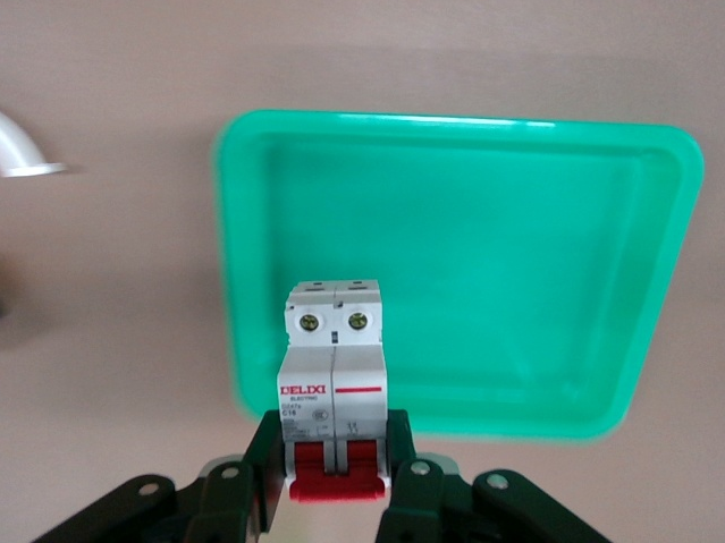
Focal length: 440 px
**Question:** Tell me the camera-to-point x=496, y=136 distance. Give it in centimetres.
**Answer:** 29.5 cm

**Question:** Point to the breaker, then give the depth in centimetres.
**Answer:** x=333, y=373, 14.8 cm

